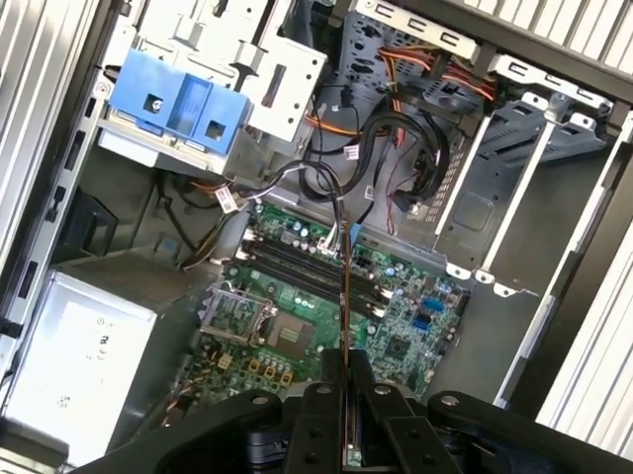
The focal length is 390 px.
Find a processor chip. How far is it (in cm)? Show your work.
Position in the image: (291, 333)
Endpoints: (272, 328), (307, 343)
Size in the image = √((307 − 272)² + (343 − 328)²) = 38 px
True size ≈ 4.1 cm
Distance from the camera = focal length × true size ÷ size in the image = 390 × 4.1 ÷ 38 = 42.1 cm
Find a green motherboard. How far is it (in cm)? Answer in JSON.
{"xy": [271, 320], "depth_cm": 41.2}
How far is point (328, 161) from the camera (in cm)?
39.4
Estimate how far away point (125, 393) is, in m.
0.274
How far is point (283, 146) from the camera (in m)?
0.355
